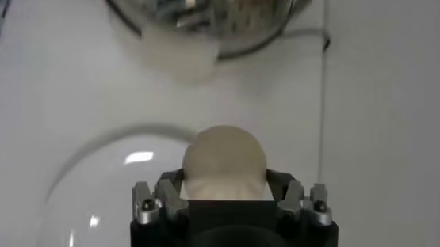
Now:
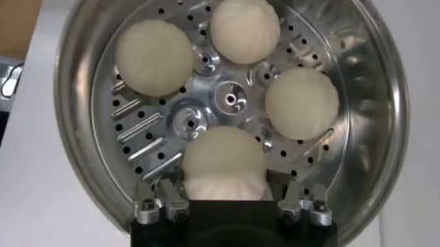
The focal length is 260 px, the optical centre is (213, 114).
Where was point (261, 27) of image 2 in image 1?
out of view
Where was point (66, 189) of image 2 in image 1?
[65, 53]
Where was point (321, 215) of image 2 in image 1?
on the gripper
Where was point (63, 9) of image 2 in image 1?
out of view
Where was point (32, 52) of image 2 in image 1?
out of view
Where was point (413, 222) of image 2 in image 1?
[346, 109]
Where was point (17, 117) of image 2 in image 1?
out of view
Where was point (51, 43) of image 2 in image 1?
out of view
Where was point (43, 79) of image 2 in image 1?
out of view
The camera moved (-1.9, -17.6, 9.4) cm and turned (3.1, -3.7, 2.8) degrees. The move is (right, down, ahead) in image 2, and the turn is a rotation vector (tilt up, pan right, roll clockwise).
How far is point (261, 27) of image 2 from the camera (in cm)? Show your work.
Same point in image 1: out of view, so can't triangulate
Depth by eye: about 25.4 cm
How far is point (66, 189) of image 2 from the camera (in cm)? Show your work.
Same point in image 1: (65, 53)
Lens distortion: small
Without the rotation = (65, 53) rotated by (-3.1, 3.7, -2.8) degrees = (86, 76)
Disparity in y = 76 - 189 = -113 px
Pixels from centre = 76 - 114 = -38 px
Depth = (focal length * move down - pixels from centre * move ahead) / disparity = (260 * (-17.6) - (-38) * 9.4) / (-113) = (-4576 - (-357.2)) / (-113) = -4218.8 / (-113) = 37.3 cm
